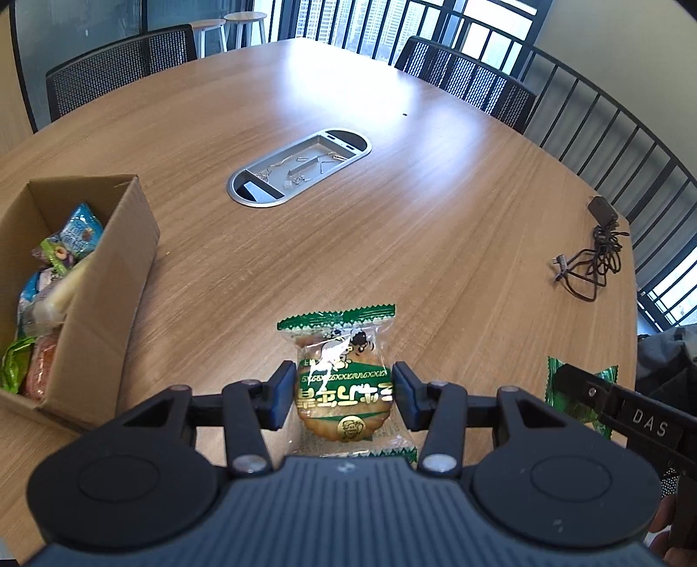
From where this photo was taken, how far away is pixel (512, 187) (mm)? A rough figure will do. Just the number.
500

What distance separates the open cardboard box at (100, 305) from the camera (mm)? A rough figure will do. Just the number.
178

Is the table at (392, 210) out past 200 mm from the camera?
yes

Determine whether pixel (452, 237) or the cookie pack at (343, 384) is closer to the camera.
cookie pack at (343, 384)

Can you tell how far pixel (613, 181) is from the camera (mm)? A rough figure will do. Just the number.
1067

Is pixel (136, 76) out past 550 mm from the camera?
yes

